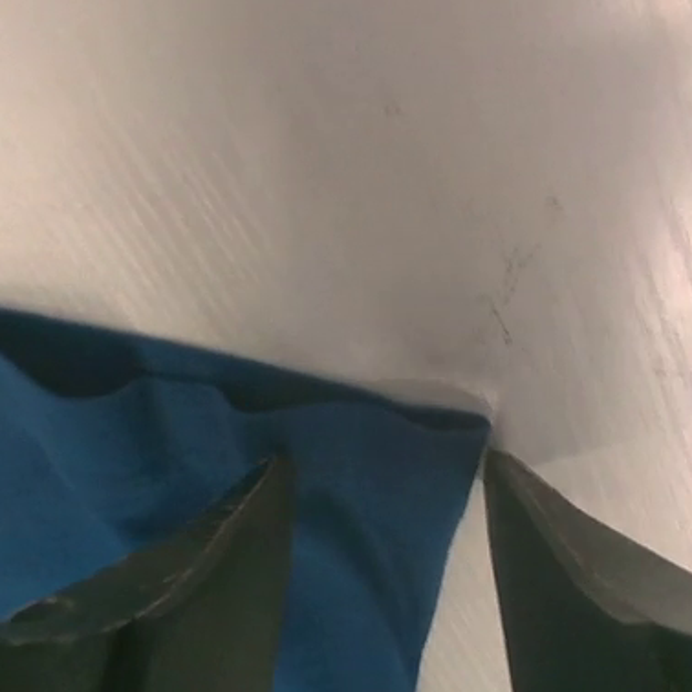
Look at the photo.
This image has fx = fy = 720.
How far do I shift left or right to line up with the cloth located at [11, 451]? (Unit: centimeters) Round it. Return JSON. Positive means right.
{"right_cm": -9}

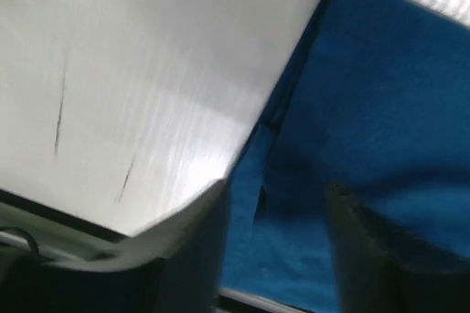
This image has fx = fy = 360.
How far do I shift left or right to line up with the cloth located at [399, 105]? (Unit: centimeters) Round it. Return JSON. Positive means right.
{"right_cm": 6}

